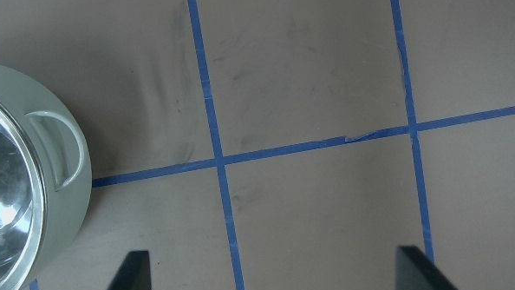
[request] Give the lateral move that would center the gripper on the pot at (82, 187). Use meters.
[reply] Looks like 0.177m to the left.
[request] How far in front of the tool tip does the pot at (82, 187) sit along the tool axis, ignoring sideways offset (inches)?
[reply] About 10.1in.
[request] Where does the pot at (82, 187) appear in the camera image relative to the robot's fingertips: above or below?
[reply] In the camera image, the pot at (82, 187) is above the robot's fingertips.
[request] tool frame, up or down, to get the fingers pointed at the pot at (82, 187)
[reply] It's down in the gripper's frame.
